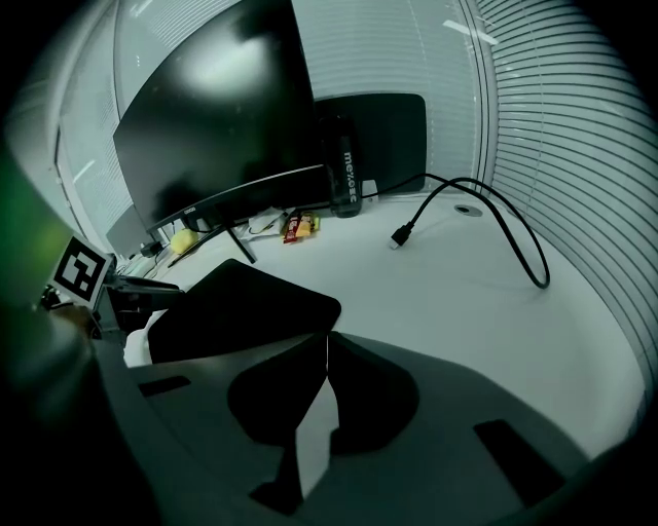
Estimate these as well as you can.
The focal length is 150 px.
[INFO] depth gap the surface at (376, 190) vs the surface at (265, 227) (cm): 4.9
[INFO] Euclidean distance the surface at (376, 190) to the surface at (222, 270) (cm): 38.0
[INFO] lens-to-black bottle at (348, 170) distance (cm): 26.5
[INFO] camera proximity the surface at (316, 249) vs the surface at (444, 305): surface at (444, 305)
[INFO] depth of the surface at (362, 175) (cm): 34.0
